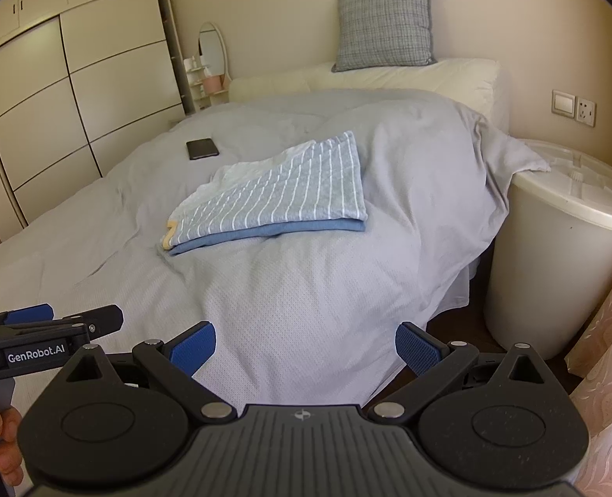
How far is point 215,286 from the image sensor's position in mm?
315

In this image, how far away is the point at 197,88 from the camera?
6.253 feet

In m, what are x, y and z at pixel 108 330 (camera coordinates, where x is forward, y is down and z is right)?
(0.163, 0.055, -0.137)

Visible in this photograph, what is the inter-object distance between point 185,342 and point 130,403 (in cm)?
5.0

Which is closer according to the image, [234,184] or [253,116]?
[234,184]

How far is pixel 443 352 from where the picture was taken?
0.089m

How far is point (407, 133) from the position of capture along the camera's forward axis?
1.738 feet

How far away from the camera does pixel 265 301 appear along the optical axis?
0.991 ft

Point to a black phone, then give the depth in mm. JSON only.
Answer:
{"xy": [202, 148], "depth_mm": 716}

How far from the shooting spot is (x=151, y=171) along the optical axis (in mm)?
699

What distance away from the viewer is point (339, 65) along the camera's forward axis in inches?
37.57

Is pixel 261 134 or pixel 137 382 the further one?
pixel 261 134

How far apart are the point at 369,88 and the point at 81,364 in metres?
1.049

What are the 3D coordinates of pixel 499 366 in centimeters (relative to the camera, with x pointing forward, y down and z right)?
(6.7, 3.4, 5.8)

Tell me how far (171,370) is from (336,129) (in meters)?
0.615

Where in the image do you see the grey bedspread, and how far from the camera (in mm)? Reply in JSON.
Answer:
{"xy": [306, 291], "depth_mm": 319}

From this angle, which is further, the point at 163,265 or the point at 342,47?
the point at 342,47

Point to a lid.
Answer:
(595,194)

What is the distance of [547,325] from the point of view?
1.801 ft

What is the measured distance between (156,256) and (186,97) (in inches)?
83.08
